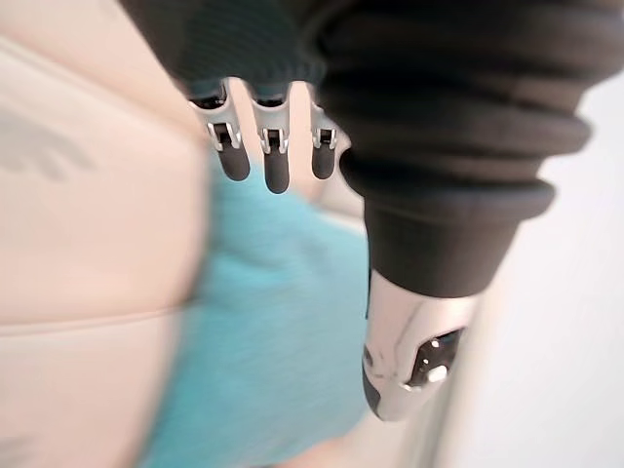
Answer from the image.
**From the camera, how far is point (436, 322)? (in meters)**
0.075

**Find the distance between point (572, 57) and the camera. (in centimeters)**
4.6

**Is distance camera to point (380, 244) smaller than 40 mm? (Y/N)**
N

